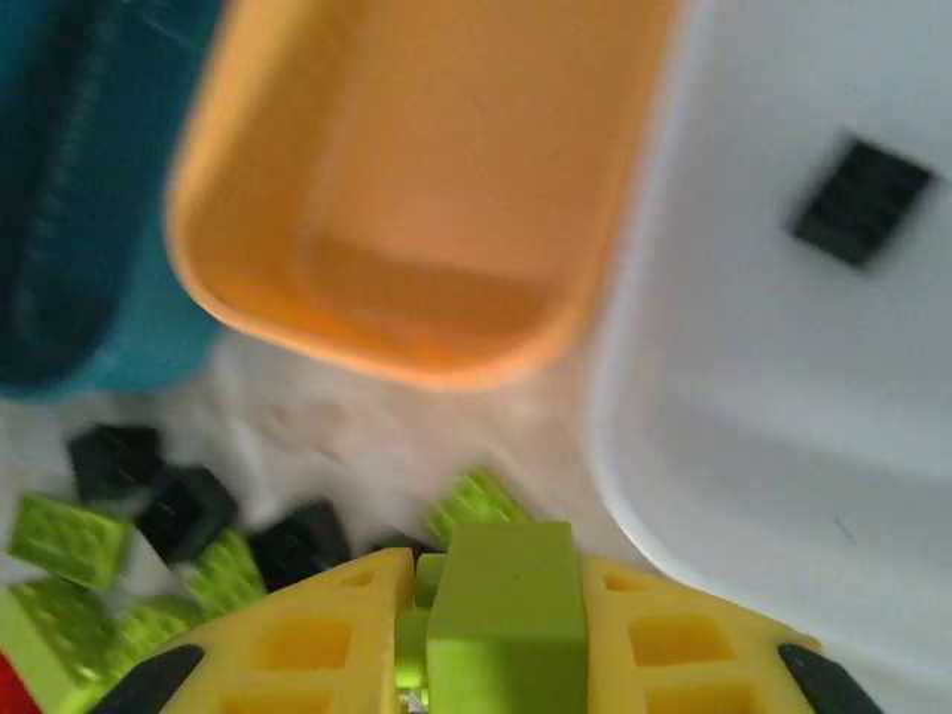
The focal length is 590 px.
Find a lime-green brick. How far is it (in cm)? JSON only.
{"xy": [507, 595], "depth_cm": 7.5}
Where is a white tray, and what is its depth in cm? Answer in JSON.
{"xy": [744, 374], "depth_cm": 20.7}
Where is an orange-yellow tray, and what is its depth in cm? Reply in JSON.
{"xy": [417, 194], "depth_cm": 25.5}
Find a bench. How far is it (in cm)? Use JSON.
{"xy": [298, 426], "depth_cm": 26.0}
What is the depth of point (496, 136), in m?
0.25
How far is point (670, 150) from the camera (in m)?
0.16
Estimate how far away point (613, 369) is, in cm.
16.0
